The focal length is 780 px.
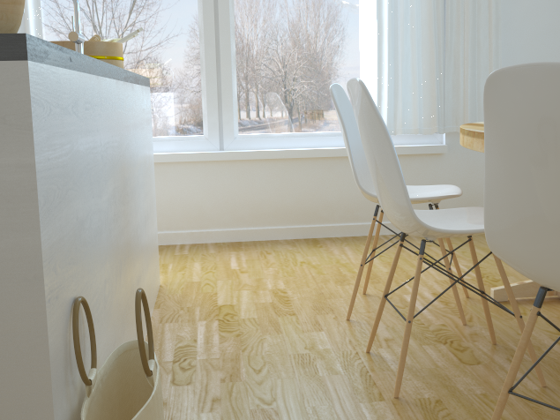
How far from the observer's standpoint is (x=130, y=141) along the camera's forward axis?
2620mm

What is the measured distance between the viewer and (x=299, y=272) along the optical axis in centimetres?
384

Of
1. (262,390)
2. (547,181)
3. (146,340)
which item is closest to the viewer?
(547,181)

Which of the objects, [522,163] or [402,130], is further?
[402,130]

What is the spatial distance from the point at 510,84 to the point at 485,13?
3381 millimetres

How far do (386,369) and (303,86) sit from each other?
2.62 meters

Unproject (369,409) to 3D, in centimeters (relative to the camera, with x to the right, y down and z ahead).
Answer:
(25, 54, 212)

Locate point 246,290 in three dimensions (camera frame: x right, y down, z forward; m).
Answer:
(-0.15, 0.36, 3.50)

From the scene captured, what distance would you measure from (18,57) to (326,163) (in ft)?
11.8

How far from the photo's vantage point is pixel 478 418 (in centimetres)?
203

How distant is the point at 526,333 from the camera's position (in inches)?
65.3

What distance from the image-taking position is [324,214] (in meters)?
4.75

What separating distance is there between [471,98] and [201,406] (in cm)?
302

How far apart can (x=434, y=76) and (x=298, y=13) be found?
0.89 metres

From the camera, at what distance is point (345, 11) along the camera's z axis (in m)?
4.68

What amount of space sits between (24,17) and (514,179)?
3.55 m

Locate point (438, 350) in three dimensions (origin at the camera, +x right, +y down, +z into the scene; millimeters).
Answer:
(531, 470, 2588)

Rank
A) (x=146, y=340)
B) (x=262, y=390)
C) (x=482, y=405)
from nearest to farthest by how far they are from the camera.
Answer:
1. (x=482, y=405)
2. (x=262, y=390)
3. (x=146, y=340)

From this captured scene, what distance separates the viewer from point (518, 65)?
4.68 feet

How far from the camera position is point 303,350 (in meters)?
2.64

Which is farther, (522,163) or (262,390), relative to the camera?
(262,390)

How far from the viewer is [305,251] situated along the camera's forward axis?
4339 mm
